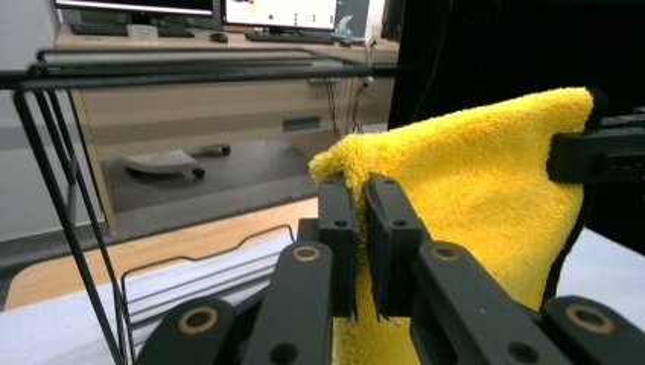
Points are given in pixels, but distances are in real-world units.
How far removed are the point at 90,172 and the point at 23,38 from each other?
0.469m

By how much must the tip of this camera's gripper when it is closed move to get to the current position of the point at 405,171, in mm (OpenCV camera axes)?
(25, -12, 26)

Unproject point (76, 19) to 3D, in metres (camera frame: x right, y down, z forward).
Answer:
(-1.058, -0.704, 1.406)

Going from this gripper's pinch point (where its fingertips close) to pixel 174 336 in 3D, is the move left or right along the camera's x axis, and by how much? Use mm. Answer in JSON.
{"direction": "left", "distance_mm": 33}

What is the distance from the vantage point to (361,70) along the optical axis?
4.365 ft

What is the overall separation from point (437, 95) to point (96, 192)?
4.872ft

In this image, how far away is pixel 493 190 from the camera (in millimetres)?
157

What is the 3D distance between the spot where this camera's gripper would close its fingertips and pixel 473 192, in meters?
0.076

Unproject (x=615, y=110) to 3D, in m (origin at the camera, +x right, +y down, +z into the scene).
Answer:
(0.977, -0.243, 1.095)

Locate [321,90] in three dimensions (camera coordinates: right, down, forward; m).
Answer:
(-0.007, -0.458, 1.639)

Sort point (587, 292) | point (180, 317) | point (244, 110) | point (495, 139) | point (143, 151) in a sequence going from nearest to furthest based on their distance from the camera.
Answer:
point (180, 317), point (495, 139), point (587, 292), point (143, 151), point (244, 110)

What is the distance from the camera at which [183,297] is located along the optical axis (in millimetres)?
372

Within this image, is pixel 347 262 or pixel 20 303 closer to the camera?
pixel 347 262

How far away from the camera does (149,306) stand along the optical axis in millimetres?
357

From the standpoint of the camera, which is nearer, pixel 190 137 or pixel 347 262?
pixel 347 262

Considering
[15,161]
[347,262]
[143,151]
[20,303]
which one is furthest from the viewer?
[143,151]

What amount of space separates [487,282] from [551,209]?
0.127m

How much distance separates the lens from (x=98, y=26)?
1.264 m

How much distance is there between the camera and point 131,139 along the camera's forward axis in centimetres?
128.0

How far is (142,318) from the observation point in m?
0.342

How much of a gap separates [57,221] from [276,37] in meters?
1.201

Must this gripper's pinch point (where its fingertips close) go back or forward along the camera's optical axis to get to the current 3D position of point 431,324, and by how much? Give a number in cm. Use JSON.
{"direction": "back", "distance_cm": 4.4}

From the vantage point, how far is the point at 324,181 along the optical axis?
108 millimetres

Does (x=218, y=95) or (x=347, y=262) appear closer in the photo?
(x=347, y=262)

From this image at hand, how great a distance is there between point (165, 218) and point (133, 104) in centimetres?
52.5

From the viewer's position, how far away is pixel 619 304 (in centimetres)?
41.8

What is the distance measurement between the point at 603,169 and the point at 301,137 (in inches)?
84.49
